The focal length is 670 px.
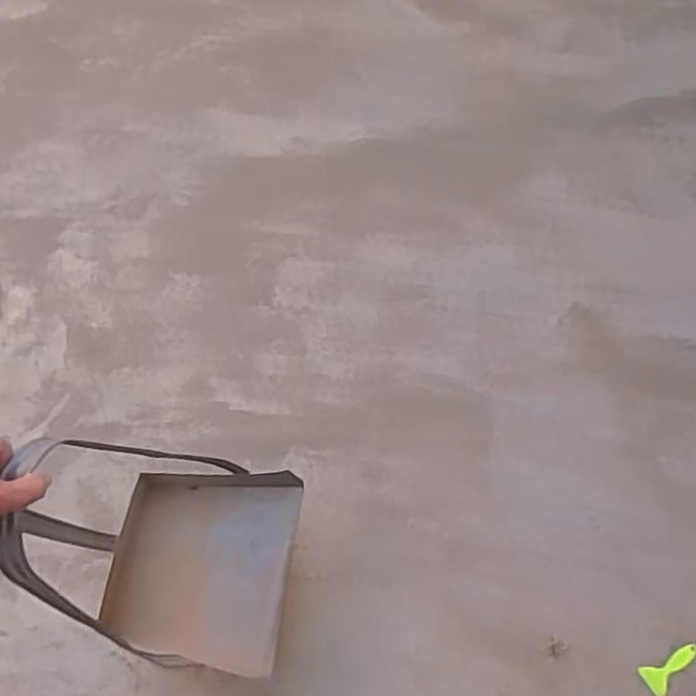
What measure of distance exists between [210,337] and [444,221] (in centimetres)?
58.4

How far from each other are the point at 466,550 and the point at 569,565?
0.610 feet

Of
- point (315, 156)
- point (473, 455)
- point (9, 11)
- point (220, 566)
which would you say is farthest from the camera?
point (9, 11)

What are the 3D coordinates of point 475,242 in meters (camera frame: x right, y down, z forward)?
(0.288, -0.238, 1.513)

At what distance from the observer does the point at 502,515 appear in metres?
1.235

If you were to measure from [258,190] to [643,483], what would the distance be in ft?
3.518

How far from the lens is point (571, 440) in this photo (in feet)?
4.299

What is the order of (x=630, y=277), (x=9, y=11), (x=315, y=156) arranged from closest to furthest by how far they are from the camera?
(x=630, y=277) < (x=315, y=156) < (x=9, y=11)

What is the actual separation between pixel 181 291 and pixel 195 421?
0.314m

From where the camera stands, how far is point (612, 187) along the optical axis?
5.101 ft

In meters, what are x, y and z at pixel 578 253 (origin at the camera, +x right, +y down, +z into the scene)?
(0.519, -0.213, 1.496)

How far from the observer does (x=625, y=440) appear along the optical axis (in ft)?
4.290

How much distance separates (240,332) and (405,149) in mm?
619

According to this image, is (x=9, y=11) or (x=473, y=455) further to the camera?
(x=9, y=11)

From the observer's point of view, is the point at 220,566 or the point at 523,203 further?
the point at 523,203

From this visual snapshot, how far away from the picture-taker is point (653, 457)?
50.69 inches

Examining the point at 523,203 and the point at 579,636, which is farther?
the point at 523,203

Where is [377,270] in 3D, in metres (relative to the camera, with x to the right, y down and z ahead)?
(0.065, -0.173, 1.495)

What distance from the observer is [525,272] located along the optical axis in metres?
1.484

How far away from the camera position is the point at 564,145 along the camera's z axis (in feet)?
5.322

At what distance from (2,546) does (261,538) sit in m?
0.581

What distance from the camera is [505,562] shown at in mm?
1200

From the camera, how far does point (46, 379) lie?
1433 mm
